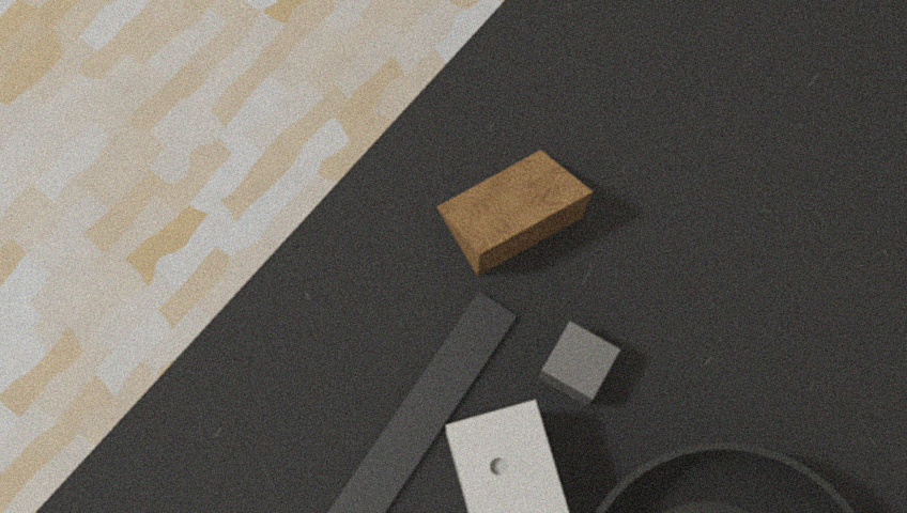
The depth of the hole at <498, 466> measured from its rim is 6 mm.
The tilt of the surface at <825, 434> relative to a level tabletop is 0°.
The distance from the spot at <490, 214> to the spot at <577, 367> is 102 mm.
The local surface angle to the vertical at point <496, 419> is 90°.
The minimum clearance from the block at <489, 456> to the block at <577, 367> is 20 mm.
